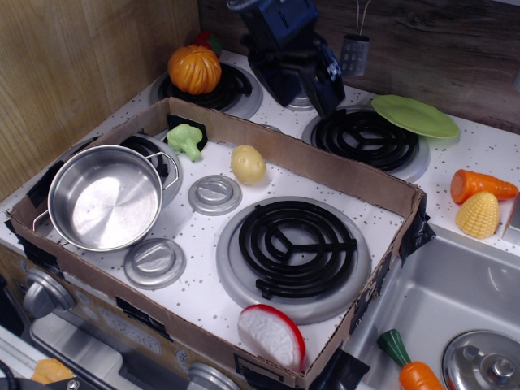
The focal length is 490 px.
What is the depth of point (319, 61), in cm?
36.1
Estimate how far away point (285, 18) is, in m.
0.36
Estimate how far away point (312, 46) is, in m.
0.35
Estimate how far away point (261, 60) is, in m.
0.41
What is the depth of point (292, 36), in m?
0.37
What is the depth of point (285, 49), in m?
0.36
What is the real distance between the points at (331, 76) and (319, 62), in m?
0.01
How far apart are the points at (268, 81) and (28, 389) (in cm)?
28.6
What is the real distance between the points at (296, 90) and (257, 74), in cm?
4.1
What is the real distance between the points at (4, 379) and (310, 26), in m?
0.30
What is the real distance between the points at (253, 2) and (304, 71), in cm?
6.0
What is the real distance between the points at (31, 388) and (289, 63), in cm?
28.0
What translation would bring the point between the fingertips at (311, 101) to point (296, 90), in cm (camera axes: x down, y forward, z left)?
-1.4, 2.0, 1.2
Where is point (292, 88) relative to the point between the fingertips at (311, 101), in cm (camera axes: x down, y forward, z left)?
-1.5, 1.6, 1.6
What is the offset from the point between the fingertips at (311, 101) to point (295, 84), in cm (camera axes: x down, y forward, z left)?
-1.9, 1.7, 1.3
